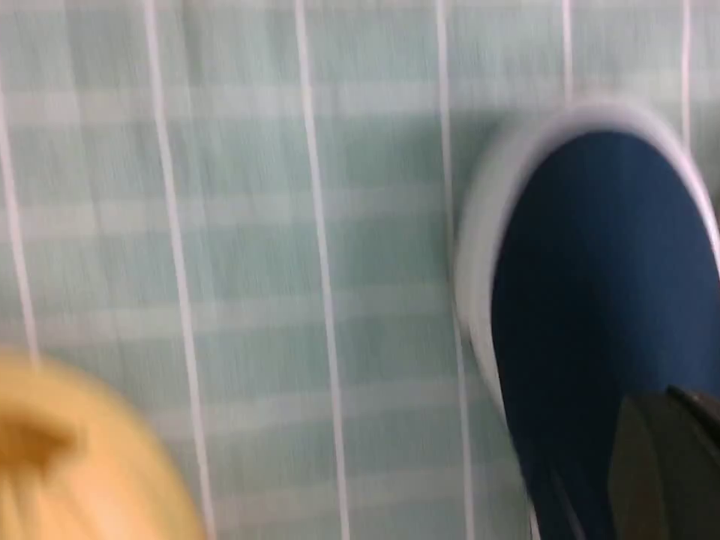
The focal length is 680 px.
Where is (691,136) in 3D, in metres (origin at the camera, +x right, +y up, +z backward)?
(0.128, 0.052, -0.257)

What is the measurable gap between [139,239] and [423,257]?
9.7 cm

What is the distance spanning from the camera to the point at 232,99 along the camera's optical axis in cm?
22.9

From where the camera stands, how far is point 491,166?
242mm

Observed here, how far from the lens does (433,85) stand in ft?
0.79

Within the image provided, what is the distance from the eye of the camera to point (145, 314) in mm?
233

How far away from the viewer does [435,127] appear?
241mm

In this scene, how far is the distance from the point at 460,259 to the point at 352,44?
0.08 meters

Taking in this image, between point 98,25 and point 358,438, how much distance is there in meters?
0.17

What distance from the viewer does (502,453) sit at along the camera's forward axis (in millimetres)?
263

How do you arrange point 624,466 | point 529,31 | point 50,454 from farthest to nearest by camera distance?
1. point 529,31
2. point 50,454
3. point 624,466

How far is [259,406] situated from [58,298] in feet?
0.25

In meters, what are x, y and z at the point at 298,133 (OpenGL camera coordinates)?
(-0.021, 0.047, -0.234)

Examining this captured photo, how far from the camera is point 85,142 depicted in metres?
0.22

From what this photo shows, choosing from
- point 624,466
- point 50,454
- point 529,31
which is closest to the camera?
point 624,466

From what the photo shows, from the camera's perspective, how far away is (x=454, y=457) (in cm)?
26.0

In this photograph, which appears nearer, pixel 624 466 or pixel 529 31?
pixel 624 466

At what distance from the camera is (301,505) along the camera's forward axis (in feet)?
0.83

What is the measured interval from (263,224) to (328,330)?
44 mm

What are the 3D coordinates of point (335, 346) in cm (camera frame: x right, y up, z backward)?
(-0.9, -2.8, -24.6)

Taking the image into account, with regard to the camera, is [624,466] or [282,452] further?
[282,452]

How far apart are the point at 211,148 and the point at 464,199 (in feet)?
0.30
